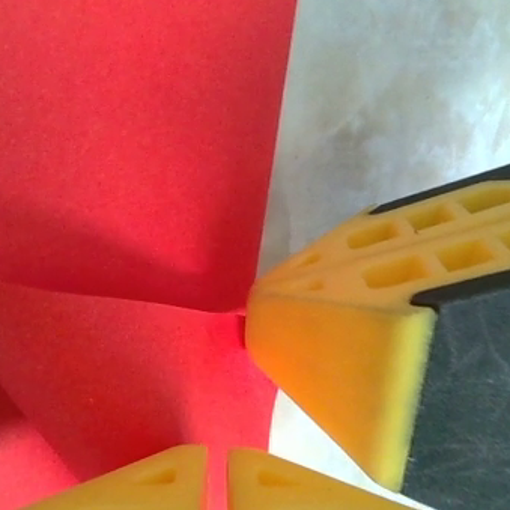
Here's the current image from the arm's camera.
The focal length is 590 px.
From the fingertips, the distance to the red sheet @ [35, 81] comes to 7 centimeters.
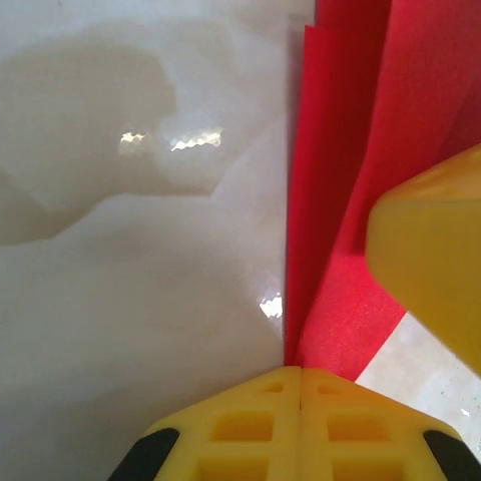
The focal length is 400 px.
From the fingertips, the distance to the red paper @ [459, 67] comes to 9 centimeters.
